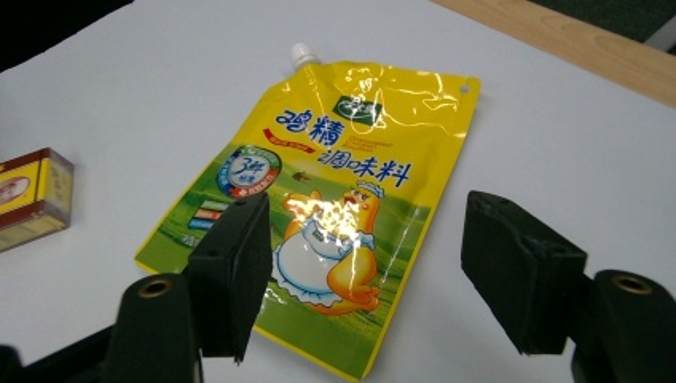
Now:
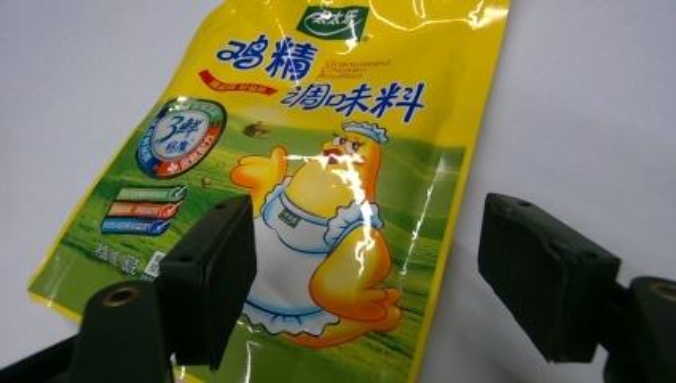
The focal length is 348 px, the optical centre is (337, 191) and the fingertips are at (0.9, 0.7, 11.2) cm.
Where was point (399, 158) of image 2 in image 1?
[389, 209]
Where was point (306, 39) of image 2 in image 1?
[338, 118]
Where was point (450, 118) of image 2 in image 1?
[424, 188]
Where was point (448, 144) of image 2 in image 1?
[421, 204]
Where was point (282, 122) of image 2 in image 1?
[318, 173]
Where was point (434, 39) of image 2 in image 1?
[421, 135]
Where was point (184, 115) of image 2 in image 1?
[251, 158]
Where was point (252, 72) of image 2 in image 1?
[299, 135]
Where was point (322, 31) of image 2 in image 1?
[349, 114]
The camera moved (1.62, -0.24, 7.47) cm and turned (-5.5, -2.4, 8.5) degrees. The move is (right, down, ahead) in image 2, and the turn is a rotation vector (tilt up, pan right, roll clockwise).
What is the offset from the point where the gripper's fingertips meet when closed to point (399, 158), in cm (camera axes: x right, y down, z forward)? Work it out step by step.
Same point in image 1: (389, 209)
Lens distortion: small
With the camera's turn undone = (389, 209) rotated by (5.5, 2.4, -8.5) degrees = (404, 167)
Disparity in y = 167 - 158 = 9 px, too small to triangulate
Depth by eye ≈ 12.2 cm
Right of the camera = (x - centre x) · depth / focal length = (399 - 337) · 12.2 / 348 = 2.2 cm
Down from the camera = (y - centre y) · depth / focal length = (158 - 191) · 12.2 / 348 = -1.2 cm
Offset = (right, down, depth) - fingertips = (2.2, -1.2, 12.2) - (0.9, 0.7, 11.2) = (1.3, -1.9, 1.0) cm
If I closed now, would that point be between the fingertips? maybe
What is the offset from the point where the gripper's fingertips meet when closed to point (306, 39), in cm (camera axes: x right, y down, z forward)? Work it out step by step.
Same point in image 1: (338, 118)
Lens distortion: small
With the camera's turn undone = (338, 118) rotated by (5.5, 2.4, -8.5) degrees = (339, 82)
Disparity in y = 82 - 39 = 43 px
Pixels from centre = 82 - 191 = -109 px
Depth = (focal length · move down - pixels from centre · move ahead) / disparity = (348 · (-0.24) - (-109) · 7.47) / 43 = (-83.52 - (-814.23)) / 43 = 730.71 / 43 = 17.0 cm
Right of the camera = (x - centre x) · depth / focal length = (306 - 337) · 17.0 / 348 = -1.5 cm
Down from the camera = (y - centre y) · depth / focal length = (39 - 191) · 17.0 / 348 = -7.4 cm
Offset = (right, down, depth) - fingertips = (-1.5, -7.4, 17.0) - (0.9, 0.7, 11.2) = (-2.4, -8.1, 5.8) cm
If I closed now, would that point be between the fingertips? no
